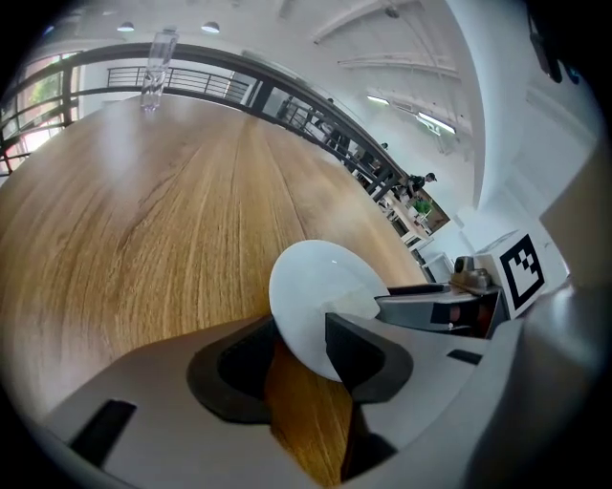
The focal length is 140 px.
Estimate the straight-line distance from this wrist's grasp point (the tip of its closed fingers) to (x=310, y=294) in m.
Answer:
0.01

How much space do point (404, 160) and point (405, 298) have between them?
5072 mm

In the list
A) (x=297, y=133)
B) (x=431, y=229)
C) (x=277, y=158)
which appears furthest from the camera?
(x=431, y=229)

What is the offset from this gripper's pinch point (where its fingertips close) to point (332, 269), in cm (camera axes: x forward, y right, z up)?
(3.1, 2.0, 2.8)

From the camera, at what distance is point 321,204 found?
10.27 inches

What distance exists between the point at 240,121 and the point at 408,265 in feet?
2.16

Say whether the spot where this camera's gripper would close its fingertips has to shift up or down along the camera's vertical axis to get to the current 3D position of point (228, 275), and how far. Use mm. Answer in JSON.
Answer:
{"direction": "up", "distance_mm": 29}

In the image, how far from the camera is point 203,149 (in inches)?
7.00

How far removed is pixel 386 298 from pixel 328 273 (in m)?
0.07

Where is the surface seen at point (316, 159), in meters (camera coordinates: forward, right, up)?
(0.462, 0.044, 0.297)

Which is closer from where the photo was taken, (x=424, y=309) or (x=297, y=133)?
(x=424, y=309)

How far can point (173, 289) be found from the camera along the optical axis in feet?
0.25

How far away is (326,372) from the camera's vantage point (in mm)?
86

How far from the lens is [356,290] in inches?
5.51

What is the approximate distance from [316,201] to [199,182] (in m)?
0.19

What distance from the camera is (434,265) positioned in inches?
115.33

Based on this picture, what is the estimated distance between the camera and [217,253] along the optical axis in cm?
10.9

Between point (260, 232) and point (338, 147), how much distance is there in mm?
2551

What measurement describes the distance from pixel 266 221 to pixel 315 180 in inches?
8.35

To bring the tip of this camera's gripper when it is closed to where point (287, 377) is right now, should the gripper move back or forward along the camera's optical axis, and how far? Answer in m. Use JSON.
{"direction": "back", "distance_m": 0.030}

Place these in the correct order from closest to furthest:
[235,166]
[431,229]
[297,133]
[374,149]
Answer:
[235,166] < [297,133] < [374,149] < [431,229]

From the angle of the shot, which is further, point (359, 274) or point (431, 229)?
point (431, 229)

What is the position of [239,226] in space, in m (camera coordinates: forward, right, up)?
(0.136, -0.065, 0.018)

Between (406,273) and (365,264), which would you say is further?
(406,273)

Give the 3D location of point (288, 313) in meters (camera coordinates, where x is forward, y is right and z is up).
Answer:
(0.104, -0.012, -0.053)

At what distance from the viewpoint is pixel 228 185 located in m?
0.16

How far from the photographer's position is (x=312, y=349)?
0.10 meters
